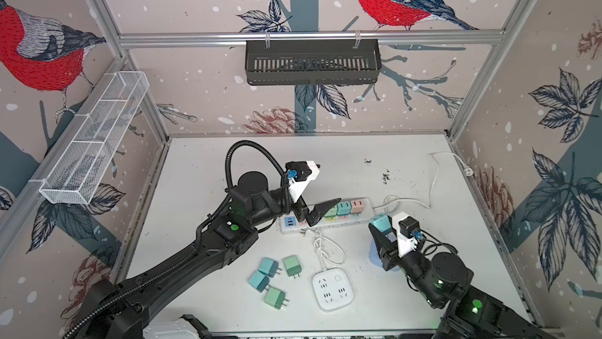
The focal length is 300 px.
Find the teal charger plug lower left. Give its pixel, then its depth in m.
(259, 281), 0.838 m
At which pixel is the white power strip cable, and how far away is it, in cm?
(469, 172), 114.4 cm
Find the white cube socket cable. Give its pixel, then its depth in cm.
(328, 249), 92.3 cm
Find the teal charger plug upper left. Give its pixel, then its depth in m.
(269, 266), 0.865 m
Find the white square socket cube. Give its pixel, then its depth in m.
(332, 288), 0.824 m
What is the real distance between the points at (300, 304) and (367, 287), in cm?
19.2
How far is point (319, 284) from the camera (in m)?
0.83
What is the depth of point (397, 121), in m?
1.23
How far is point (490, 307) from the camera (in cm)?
55.9
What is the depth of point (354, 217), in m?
0.96
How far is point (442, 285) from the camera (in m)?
0.54
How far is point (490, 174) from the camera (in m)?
1.03
